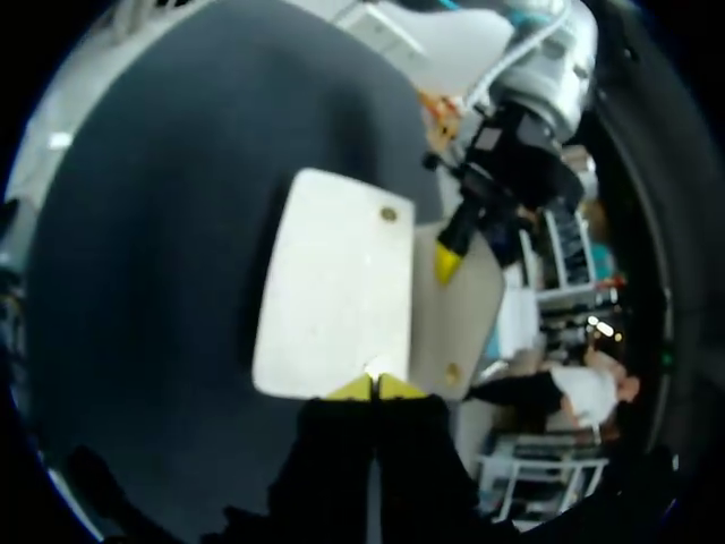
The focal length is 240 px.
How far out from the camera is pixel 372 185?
368mm

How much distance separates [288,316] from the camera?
0.174 meters

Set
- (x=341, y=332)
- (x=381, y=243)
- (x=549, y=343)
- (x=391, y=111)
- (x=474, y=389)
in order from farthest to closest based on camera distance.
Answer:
(x=549, y=343) > (x=474, y=389) > (x=391, y=111) > (x=381, y=243) > (x=341, y=332)

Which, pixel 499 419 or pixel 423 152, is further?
pixel 499 419

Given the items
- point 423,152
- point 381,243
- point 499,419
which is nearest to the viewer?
point 381,243

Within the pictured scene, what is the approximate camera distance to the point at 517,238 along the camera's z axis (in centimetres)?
252.1

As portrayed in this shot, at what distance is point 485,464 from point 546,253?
118.68 inches

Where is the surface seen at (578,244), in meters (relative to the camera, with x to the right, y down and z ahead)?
(2.149, -0.391, 1.826)

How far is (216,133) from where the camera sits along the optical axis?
0.189 metres

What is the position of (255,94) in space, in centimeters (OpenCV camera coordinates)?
(-15.9, -25.3, 22.4)

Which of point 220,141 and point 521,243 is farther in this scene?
point 521,243

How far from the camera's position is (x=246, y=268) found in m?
0.209

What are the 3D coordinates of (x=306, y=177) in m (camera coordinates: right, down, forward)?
(-0.061, -0.095, 0.201)

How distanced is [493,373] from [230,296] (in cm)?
350.7

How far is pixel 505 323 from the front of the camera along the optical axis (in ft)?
4.802

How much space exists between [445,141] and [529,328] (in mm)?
2371

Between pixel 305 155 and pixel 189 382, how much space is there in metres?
0.290

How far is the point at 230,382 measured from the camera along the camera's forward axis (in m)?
0.177

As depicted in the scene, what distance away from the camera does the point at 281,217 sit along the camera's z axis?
24.4cm

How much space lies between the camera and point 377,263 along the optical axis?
220 millimetres

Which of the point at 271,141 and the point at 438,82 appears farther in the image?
the point at 438,82

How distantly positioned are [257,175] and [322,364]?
8.19 inches

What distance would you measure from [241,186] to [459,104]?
3.329 meters
